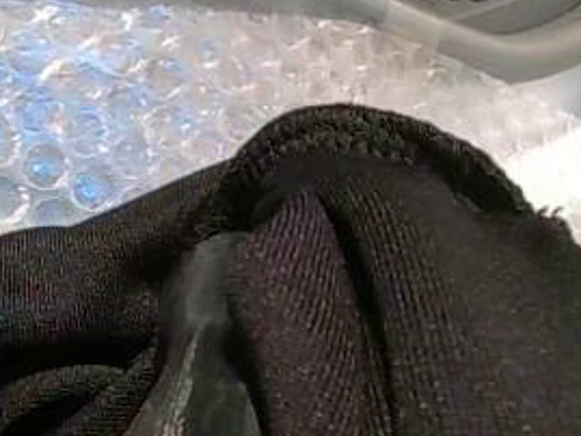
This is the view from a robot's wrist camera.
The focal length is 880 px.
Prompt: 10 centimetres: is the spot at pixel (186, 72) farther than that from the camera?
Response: yes

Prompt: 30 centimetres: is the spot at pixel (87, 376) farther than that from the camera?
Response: no

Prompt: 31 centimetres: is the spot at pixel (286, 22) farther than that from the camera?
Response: no

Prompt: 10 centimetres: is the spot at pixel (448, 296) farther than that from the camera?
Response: no

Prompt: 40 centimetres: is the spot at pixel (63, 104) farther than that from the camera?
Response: no

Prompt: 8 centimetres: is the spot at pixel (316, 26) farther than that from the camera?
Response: yes

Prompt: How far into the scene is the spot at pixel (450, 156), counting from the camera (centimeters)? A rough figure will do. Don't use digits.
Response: ten centimetres

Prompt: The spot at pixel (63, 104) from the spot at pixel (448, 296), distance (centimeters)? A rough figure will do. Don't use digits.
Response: ten centimetres

